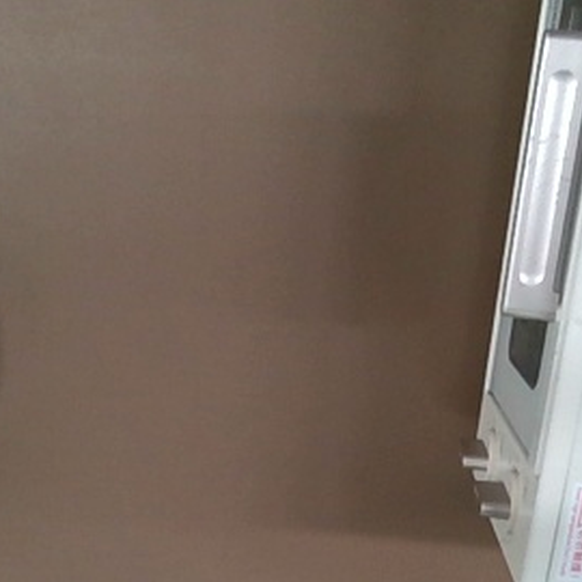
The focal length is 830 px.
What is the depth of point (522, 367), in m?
0.479
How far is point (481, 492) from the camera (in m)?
0.474
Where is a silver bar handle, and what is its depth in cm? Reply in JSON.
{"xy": [572, 54], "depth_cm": 37.7}
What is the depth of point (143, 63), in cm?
56.4
